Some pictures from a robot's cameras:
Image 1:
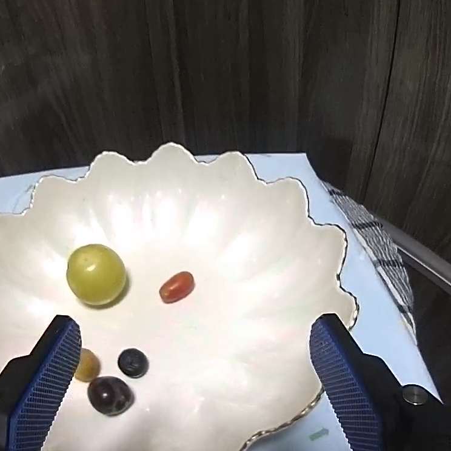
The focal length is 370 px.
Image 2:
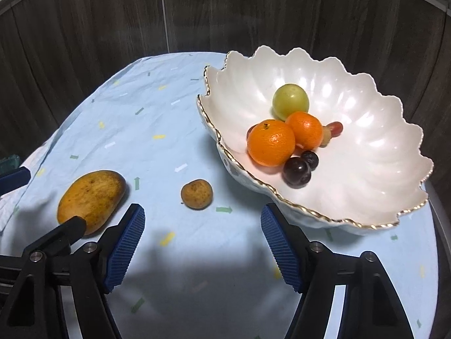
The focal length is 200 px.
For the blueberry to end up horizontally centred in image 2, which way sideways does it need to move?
left
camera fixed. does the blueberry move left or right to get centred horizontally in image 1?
right
